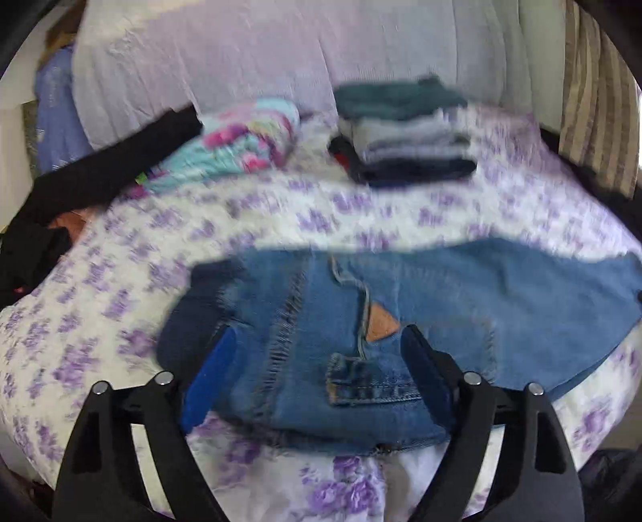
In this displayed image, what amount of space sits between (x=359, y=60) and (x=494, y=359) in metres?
0.894

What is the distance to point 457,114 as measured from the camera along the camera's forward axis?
356mm

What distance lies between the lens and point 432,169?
38.1 centimetres

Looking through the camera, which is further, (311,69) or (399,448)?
(311,69)

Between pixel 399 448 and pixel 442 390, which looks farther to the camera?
pixel 399 448

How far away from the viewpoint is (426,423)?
9.8 cm

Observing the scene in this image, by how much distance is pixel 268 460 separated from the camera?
0.105m

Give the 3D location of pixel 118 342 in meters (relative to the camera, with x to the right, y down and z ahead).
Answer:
(-0.189, 0.074, 0.168)

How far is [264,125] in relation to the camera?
1.435ft

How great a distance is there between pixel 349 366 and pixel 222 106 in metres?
0.904

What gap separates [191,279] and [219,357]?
98 millimetres

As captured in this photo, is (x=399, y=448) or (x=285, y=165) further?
(x=285, y=165)

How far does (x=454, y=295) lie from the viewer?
174 millimetres

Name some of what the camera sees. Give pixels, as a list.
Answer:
- blue denim pants [401, 321]

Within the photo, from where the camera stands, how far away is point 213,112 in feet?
2.251

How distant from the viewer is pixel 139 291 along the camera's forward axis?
225 mm

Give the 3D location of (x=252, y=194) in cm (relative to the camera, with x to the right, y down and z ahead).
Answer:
(-10.3, -11.0, 36.9)

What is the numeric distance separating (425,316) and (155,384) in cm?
16.3
